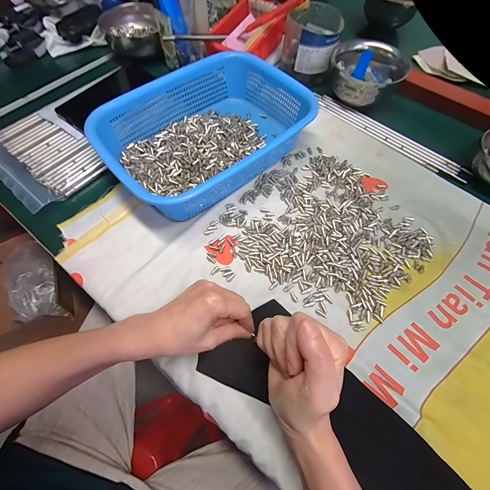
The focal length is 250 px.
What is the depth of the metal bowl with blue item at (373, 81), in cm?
42.7
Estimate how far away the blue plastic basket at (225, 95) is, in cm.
36.1
